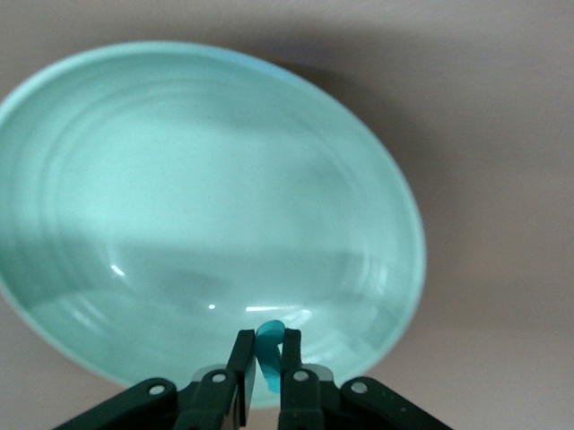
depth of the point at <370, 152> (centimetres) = 13
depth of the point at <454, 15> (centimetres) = 12
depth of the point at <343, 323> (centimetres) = 19
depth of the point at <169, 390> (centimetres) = 11
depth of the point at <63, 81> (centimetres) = 12
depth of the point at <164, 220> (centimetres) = 17
